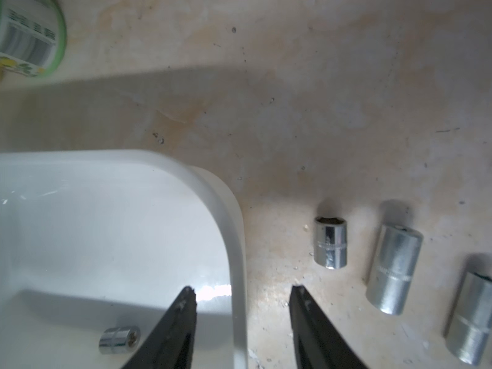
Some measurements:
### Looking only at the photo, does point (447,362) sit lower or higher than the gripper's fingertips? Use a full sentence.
Point (447,362) is lower in the photo.

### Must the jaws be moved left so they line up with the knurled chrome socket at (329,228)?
Nope

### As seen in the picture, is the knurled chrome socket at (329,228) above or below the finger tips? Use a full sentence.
In the picture, the knurled chrome socket at (329,228) is above the finger tips.

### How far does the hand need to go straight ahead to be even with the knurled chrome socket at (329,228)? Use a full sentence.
The forward distance from the fingertips along the approach axis to the knurled chrome socket at (329,228) is 3.5 cm.

